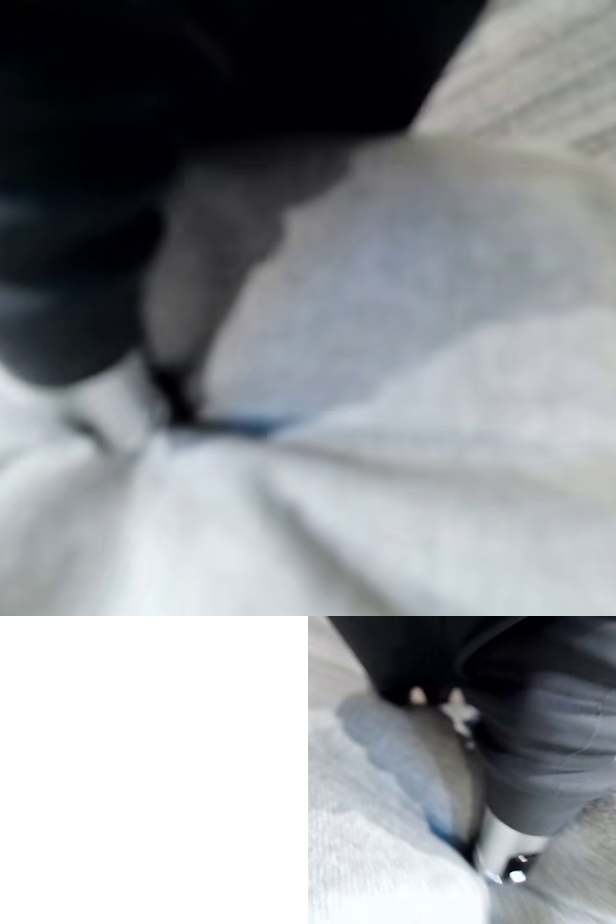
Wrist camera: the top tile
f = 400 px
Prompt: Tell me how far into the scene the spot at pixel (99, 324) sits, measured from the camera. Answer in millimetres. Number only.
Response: 74

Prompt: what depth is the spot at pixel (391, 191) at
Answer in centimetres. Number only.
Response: 9.5

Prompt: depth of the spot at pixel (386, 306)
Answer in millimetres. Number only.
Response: 90

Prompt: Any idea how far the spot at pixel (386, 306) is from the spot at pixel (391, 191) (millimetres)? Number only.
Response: 26

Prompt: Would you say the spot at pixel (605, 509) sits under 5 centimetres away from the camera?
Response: No.

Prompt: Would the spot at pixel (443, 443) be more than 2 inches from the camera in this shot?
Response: Yes.

